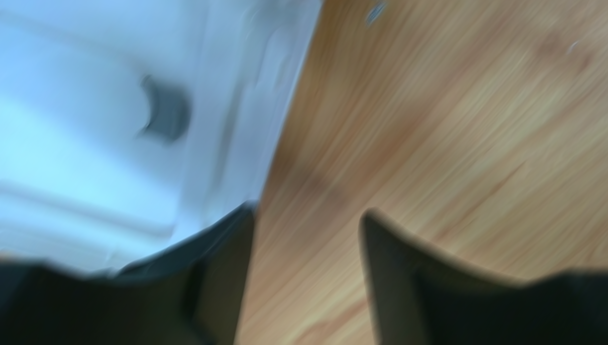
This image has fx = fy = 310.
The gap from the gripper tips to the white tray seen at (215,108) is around seven centimetres.
